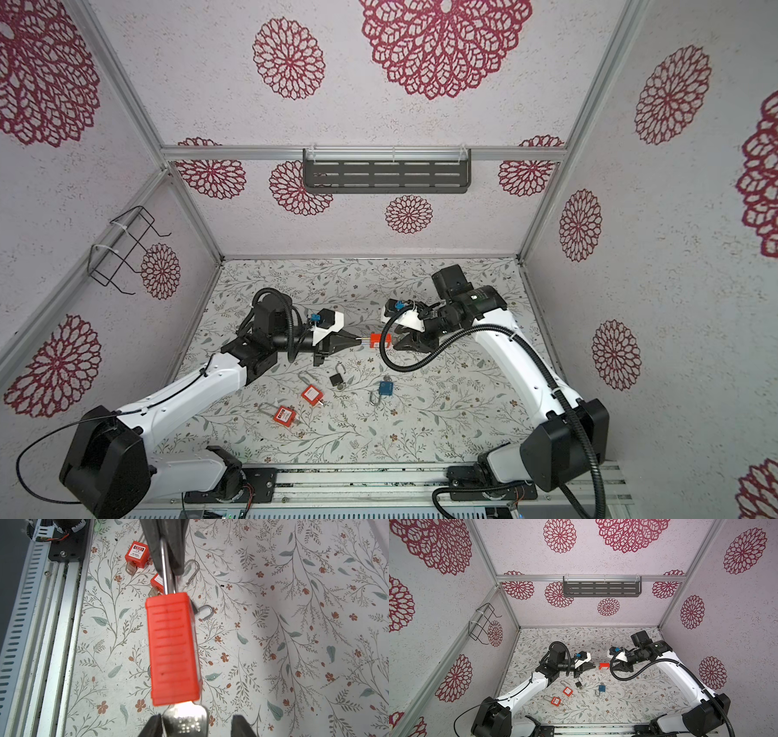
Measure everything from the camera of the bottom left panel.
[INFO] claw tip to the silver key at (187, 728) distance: 0.9 centimeters
